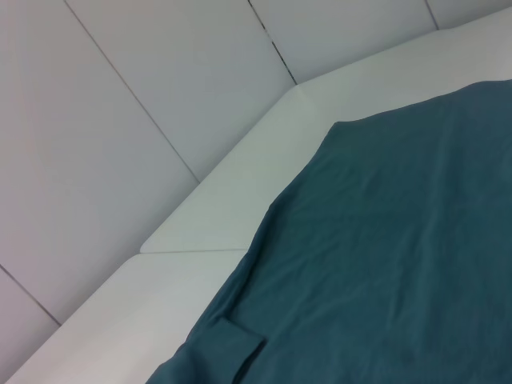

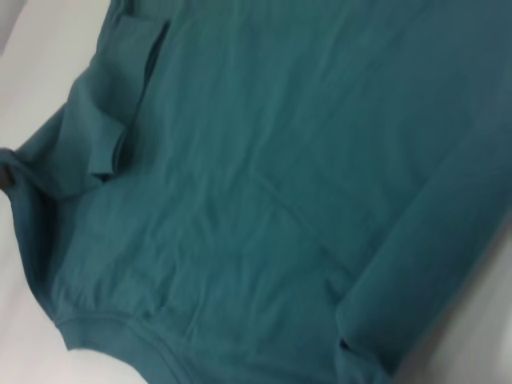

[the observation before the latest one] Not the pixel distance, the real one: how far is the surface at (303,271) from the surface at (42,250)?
20.9 inches

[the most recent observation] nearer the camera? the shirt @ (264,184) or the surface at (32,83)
The shirt @ (264,184)

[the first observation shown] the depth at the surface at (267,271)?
22.4 inches

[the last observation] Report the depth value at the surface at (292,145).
11.4 inches

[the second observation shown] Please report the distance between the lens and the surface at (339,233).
9.7 inches

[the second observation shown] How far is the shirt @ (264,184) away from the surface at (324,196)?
1.8 inches

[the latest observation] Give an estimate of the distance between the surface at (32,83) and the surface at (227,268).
19.3 inches

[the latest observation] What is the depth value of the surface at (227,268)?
11.4 inches

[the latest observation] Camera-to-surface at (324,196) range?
10.3 inches

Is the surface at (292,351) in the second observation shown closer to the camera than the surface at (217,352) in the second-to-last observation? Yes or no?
Yes

